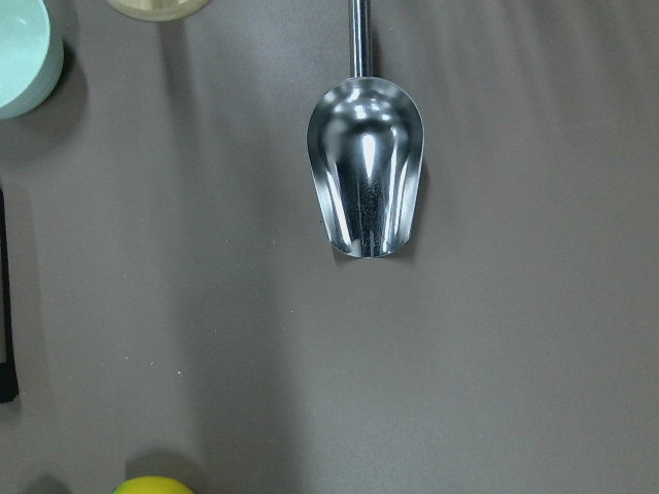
Find the distance between the surface at (349, 67) and the camera.
(a) 11 in
(b) 17 in

b

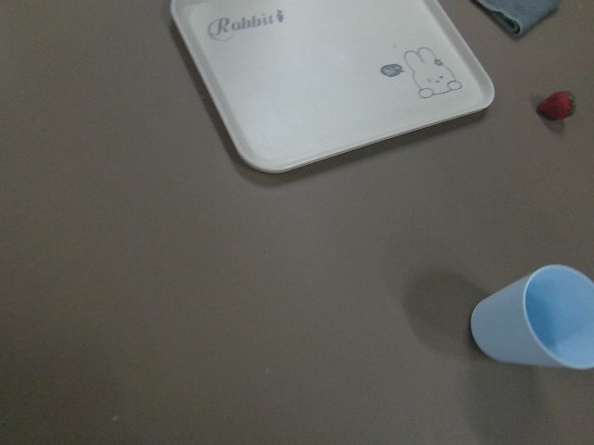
Find the distance between the surface at (277, 299) and the camera.
(a) 14 in
(b) 20 in

a

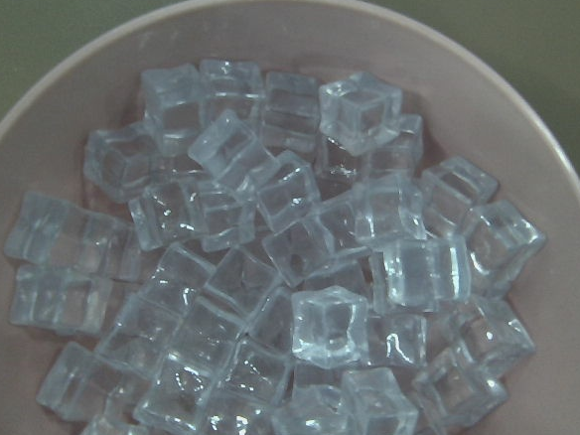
Find the distance between the surface at (316, 321) and the camera.
(a) 5 in
(b) 10 in
(c) 7 in
(d) 15 in

c

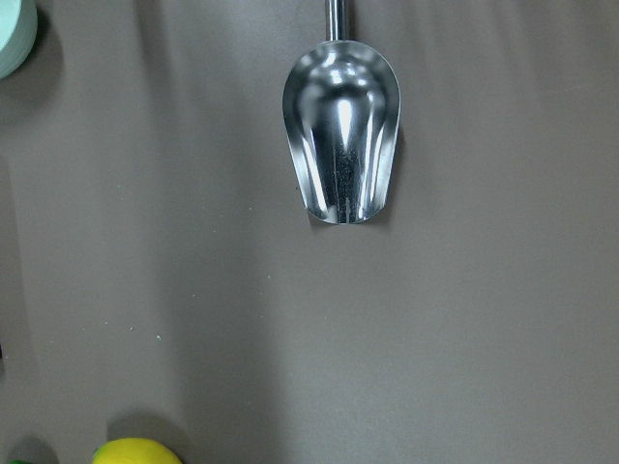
Find the distance between the surface at (382, 221) and the camera.
(a) 16 in
(b) 4 in
(c) 8 in

a

